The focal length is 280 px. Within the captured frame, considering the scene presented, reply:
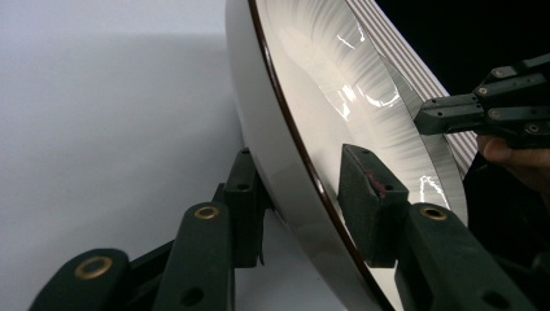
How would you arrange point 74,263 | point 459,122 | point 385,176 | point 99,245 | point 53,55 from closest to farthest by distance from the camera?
point 74,263 < point 385,176 < point 99,245 < point 53,55 < point 459,122

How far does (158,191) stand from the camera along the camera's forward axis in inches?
4.99

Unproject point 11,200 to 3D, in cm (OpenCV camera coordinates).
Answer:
(-9.2, 1.5, 9.7)

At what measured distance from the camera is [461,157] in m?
0.337

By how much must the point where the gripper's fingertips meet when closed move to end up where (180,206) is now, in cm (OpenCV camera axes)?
(-5.3, 1.6, 1.5)

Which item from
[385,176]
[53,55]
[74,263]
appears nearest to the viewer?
[74,263]

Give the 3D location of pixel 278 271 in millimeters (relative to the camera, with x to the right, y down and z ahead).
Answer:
(1, 57, 139)

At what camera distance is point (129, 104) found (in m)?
0.139

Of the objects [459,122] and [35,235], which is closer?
[35,235]

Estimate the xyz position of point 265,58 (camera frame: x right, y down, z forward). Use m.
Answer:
(-0.002, -0.022, 0.065)

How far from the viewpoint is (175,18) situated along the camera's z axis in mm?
185

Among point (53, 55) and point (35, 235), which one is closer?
point (35, 235)

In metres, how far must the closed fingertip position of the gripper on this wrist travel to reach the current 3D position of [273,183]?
0.042

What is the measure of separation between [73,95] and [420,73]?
43.6 centimetres

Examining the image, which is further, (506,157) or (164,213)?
(506,157)

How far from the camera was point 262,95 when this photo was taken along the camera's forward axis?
0.067m

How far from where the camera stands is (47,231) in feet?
0.323

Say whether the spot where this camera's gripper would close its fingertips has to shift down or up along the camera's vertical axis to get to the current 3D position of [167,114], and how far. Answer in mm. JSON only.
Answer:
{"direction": "up", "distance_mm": 29}

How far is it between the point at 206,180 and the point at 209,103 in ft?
0.167

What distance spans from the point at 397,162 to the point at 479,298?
17.6 centimetres

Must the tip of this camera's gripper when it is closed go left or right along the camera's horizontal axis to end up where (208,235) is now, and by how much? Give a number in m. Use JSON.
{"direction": "left", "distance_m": 0.024}

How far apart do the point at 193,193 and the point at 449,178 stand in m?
0.185

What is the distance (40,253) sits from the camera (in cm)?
9.5

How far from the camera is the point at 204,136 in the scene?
0.154 metres

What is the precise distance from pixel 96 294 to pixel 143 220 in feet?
0.248

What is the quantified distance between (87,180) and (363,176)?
10.6cm

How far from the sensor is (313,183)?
0.064 meters
